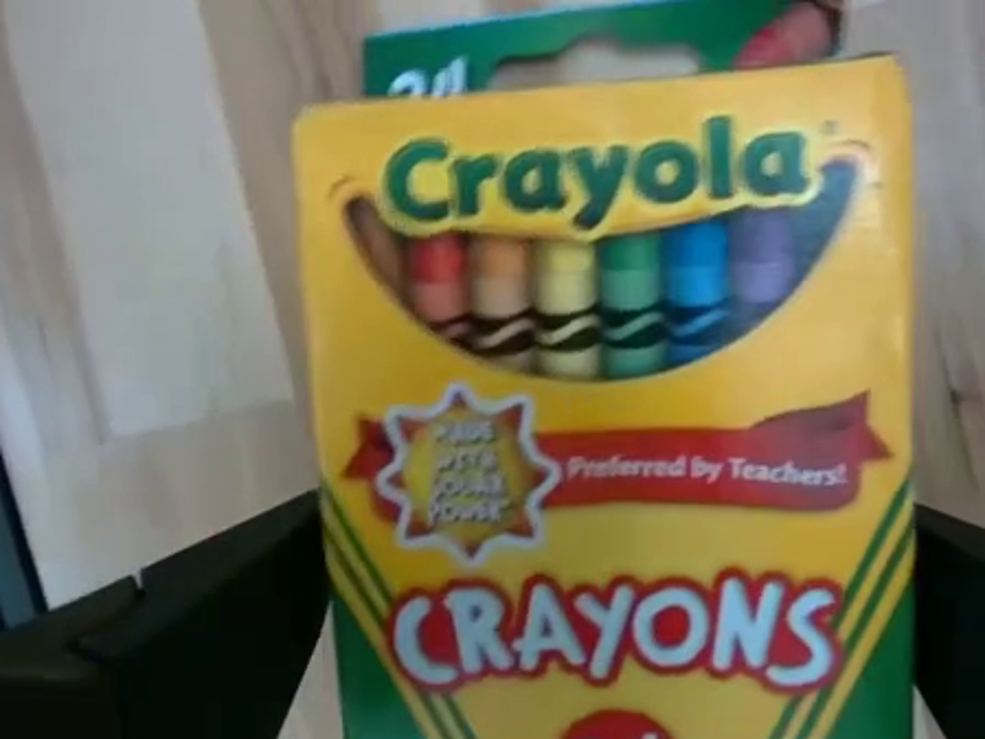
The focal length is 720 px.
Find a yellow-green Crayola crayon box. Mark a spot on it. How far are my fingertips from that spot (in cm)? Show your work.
Where the fingertips would meet: pixel (604, 519), depth ≈ 10.9 cm
Yellow-green Crayola crayon box: pixel (613, 417), depth ≈ 7.7 cm
Forward = object depth − fingertip depth = 7.7 − 10.9 = -3.2 cm
Right of the fingertips ≈ -0.2 cm
Down from the fingertips ≈ -1.6 cm
Straight-line distance = √(forward² + right² + down²) = √((-3.2)² + (-0.2)² + (-1.6)²) = 3.6 cm
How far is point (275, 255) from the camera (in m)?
0.112
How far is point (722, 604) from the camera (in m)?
0.078
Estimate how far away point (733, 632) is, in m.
0.078
